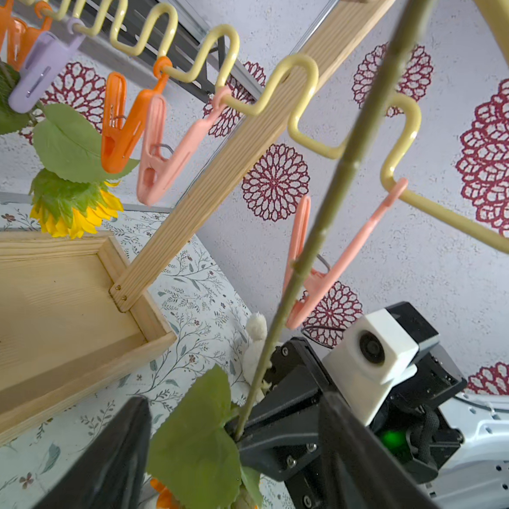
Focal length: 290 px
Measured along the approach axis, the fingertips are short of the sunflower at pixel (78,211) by 200 mm.
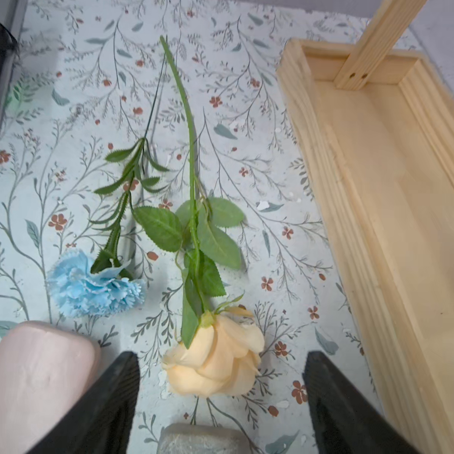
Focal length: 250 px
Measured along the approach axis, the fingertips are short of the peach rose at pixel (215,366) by 54 mm.
